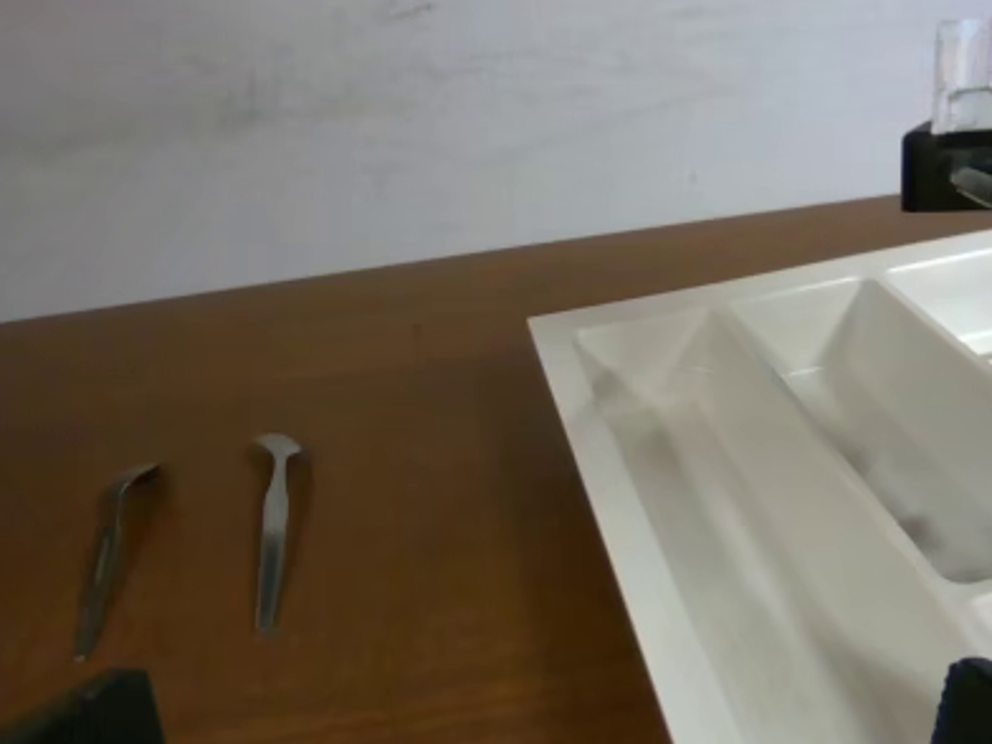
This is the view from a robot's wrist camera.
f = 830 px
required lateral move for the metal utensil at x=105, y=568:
left
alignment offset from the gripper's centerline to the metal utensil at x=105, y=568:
left by 8.0 inches, down by 6.0 inches
